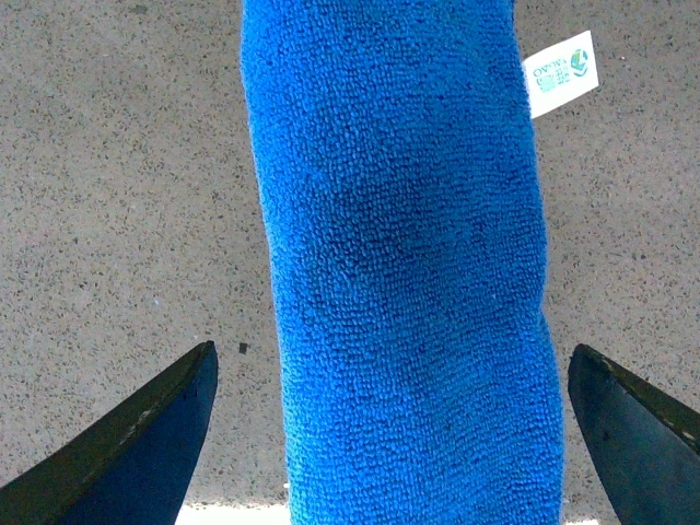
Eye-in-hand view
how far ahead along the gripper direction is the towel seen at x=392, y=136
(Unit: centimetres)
4.8
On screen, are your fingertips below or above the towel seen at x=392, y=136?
below
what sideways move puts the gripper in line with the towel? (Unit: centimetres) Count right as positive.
0.3
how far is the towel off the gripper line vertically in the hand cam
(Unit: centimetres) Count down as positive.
-4.0
